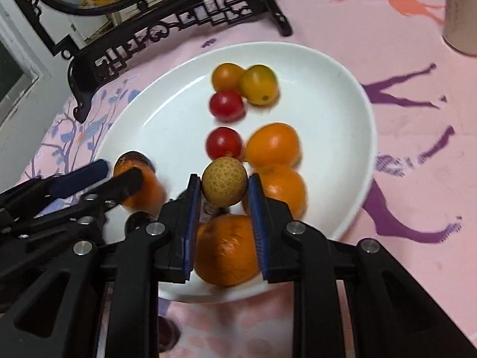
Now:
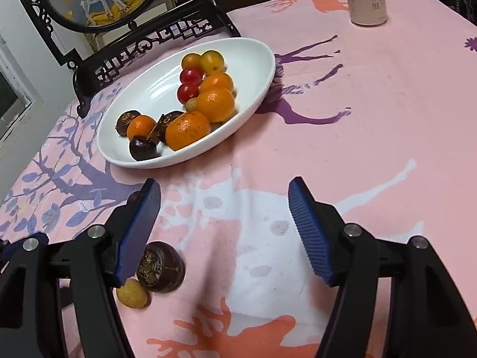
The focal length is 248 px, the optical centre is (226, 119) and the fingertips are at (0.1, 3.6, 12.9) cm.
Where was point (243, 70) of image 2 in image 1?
[312, 111]
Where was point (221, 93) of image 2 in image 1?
[286, 182]
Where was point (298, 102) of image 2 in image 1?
[395, 192]
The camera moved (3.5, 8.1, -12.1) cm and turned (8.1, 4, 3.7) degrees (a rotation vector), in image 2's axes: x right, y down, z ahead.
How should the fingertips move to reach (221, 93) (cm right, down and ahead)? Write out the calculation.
Match in image 1: (286, 182)
Lens distortion: small
Corrected for the turn = (286, 182) rotated by (-8.1, -4, -3.7) degrees = (275, 216)
Parallax in y = 216 - 93 = 123 px
Pixels from centre = 216 - 119 = 97 px
Depth = (focal length × move down - pixels from centre × move ahead) / parallax = (248 × 8.1 - 97 × (-12.1)) / 123 = (2008.8 - (-1173.7)) / 123 = 3182.5 / 123 = 25.9 cm
Right of the camera = (x - centre x) × depth / focal length = (221 - 226) × 25.9 / 248 = -0.5 cm
Down from the camera = (y - centre y) × depth / focal length = (93 - 119) × 25.9 / 248 = -2.7 cm
From the fingertips = (right, down, depth) - fingertips = (-0.5, -2.7, 25.9) - (0.1, 3.6, 12.9) = (-0.6, -6.3, 13.0) cm
If I closed now, would that point be between the fingertips? no
